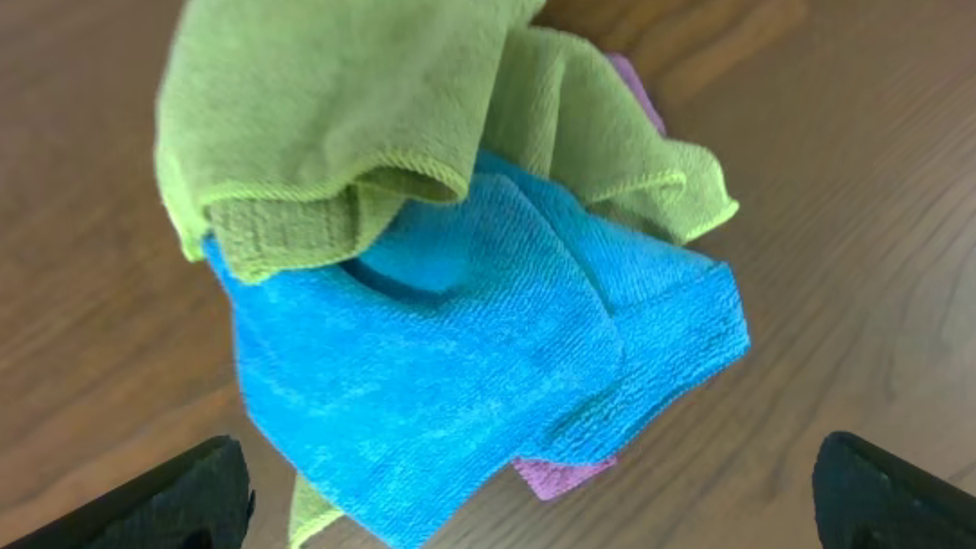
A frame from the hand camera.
The gripper backs away from the green cloth at (361, 60) by moving to the right.
On the horizontal axis of the image, the gripper is positioned relative to the blue cloth at (469, 350) on the right.
best vertical move in the frame to get away from the green cloth at (361, 60): down
